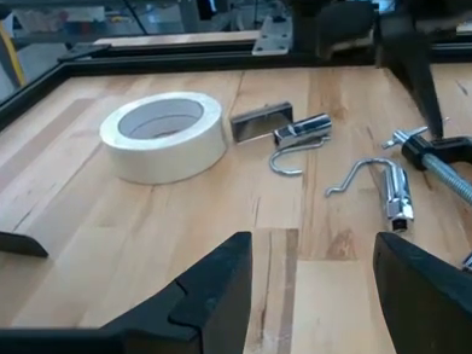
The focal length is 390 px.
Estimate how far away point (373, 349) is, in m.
0.213
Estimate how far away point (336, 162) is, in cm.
35.8
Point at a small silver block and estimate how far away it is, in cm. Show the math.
Position in the image: (261, 121)
Edges: (232, 130), (292, 112)
Size in the image = √((292 - 232)² + (130 - 112)²) = 63 px
Physical size ≈ 6.4 cm
Distance = focal length × physical size / size in the image = 390 × 6.4 / 63 = 39.6 cm
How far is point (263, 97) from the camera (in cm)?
47.7
